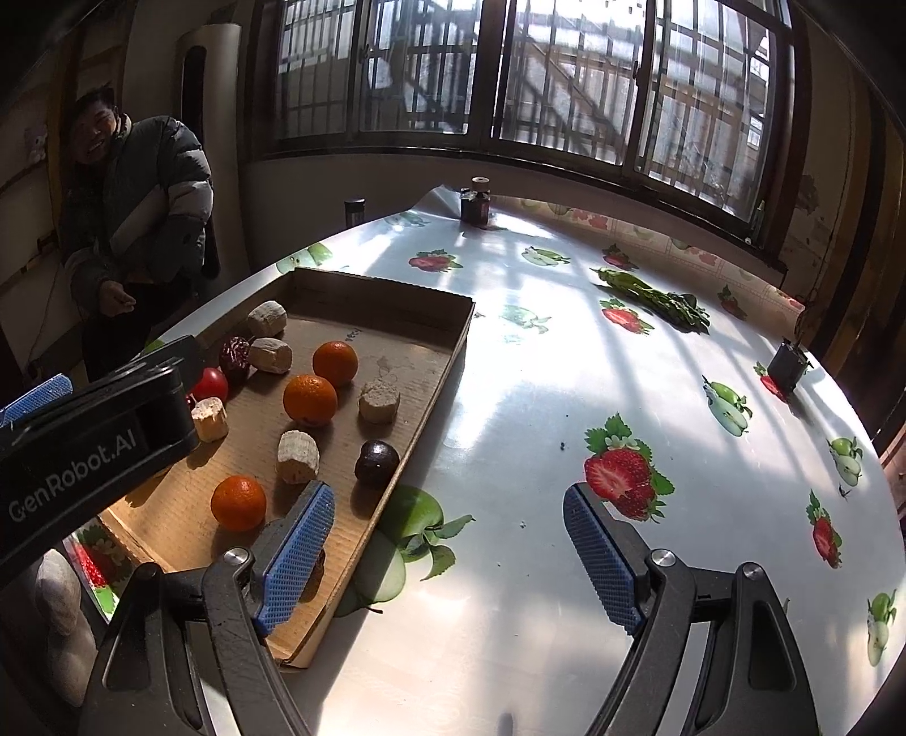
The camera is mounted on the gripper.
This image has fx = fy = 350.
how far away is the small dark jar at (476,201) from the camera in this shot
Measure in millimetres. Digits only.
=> 597
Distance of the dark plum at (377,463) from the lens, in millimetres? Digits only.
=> 181
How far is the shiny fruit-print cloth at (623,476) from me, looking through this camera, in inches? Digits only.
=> 8.4
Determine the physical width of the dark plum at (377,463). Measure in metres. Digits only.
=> 0.021
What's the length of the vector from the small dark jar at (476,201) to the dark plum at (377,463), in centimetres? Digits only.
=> 58.7
